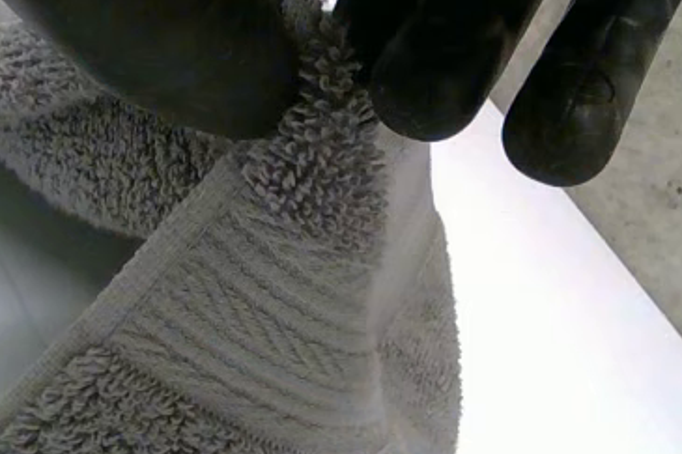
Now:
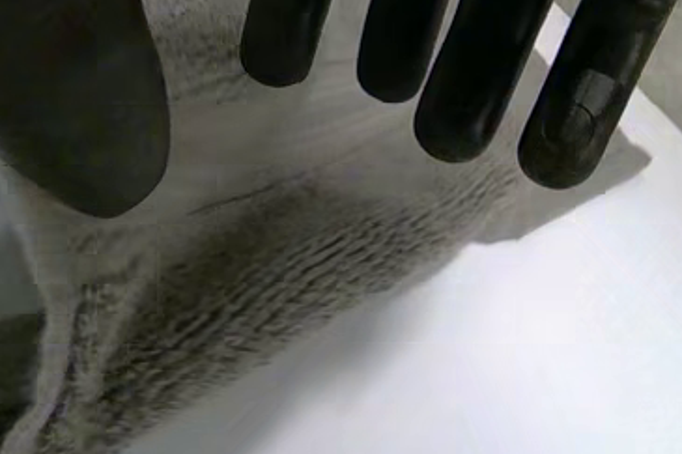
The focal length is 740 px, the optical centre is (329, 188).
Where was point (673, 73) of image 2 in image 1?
[667, 271]
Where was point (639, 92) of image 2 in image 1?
[636, 283]
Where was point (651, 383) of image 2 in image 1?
out of view
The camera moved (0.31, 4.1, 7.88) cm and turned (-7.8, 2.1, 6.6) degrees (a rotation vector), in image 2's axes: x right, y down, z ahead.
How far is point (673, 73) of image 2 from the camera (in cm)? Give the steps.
Same point in image 1: (667, 271)
Lens distortion: small
With the camera's turn undone = (667, 271) rotated by (7.8, -2.1, -6.6) degrees = (635, 133)
Disparity in y = 133 - 73 = 60 px
Pixels from centre = 133 - 188 = -55 px
Depth = (focal length · move down - pixels from centre · move ahead) / disparity = (740 · 4.1 - (-55) · 7.88) / 60 = (3034 - (-433.4)) / 60 = 3467.4 / 60 = 57.8 cm
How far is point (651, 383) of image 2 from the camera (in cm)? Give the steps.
Same point in image 1: out of view, so can't triangulate
Estimated depth ≈ 30.1 cm
